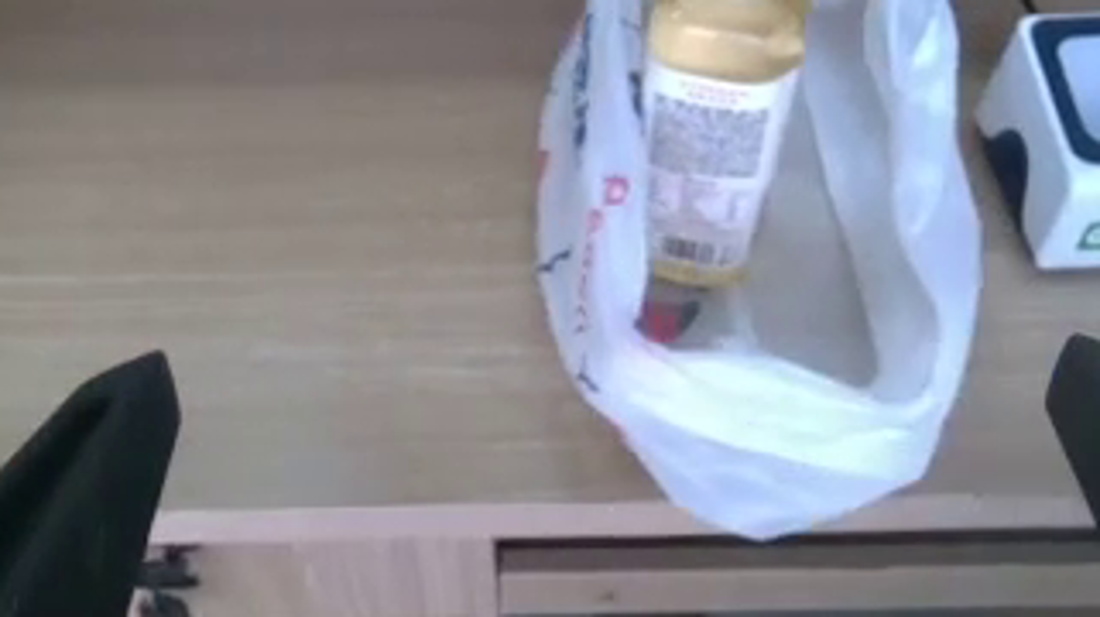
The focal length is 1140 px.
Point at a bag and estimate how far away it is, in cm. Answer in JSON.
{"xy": [783, 416], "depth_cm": 40.5}
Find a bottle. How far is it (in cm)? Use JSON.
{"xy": [728, 18], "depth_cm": 42.7}
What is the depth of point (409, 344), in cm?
52.4
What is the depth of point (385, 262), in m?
0.55
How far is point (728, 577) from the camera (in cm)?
56.3
